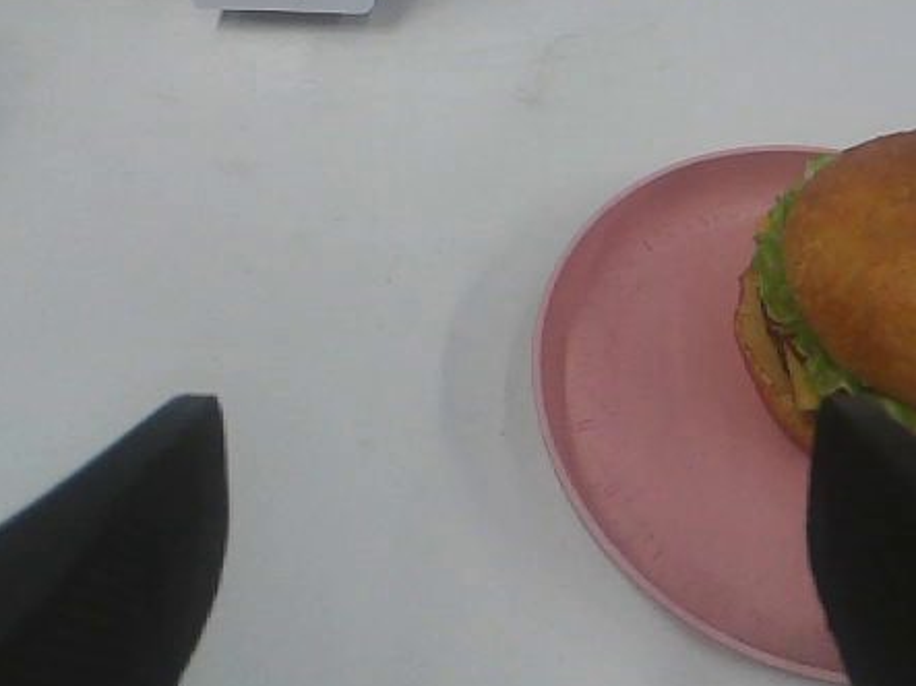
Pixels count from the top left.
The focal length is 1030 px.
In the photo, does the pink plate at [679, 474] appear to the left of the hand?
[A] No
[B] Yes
A
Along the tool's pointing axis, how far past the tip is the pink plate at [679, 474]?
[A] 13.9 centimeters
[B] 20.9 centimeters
B
